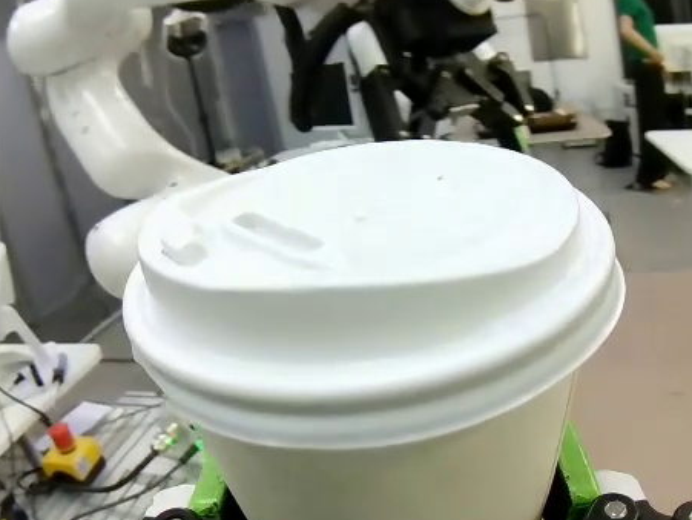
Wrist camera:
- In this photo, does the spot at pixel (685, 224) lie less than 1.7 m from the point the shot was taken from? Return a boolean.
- false
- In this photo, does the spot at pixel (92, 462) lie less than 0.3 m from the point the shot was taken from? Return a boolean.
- false
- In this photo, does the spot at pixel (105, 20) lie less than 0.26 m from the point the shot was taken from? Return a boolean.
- false
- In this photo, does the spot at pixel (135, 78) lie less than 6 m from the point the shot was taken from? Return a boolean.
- true
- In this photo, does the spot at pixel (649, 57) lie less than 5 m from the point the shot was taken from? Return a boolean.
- true
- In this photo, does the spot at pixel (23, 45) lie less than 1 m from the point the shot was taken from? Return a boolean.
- true
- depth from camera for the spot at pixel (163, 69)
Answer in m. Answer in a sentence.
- Judging by eye, the spot at pixel (163, 69) is 4.1 m from the camera.
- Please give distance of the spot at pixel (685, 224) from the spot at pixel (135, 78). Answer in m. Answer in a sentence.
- From the spot at pixel (685, 224) to the spot at pixel (135, 78) it is 3.9 m.
